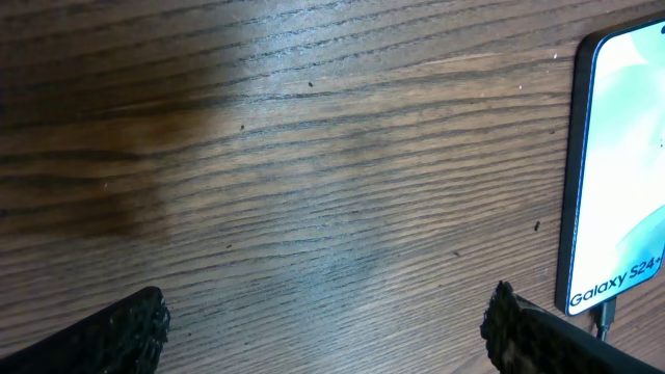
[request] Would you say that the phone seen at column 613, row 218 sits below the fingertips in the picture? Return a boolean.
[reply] false
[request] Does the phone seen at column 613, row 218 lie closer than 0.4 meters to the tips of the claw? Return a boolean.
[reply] true
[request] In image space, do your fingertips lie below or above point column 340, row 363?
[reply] above
